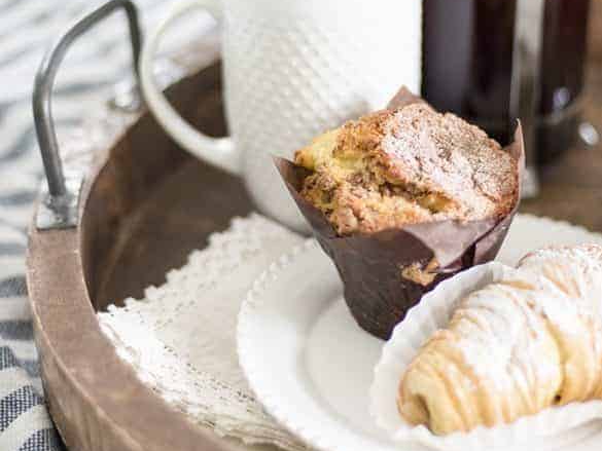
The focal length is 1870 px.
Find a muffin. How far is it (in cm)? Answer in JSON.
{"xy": [404, 202], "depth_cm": 75.5}
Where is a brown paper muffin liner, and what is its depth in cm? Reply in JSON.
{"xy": [400, 250], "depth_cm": 73.6}
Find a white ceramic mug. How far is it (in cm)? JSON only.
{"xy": [299, 38], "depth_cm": 81.3}
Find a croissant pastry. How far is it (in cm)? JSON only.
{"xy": [551, 343], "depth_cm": 70.5}
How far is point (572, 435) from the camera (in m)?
0.713
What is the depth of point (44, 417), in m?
0.771
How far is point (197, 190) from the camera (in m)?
0.922
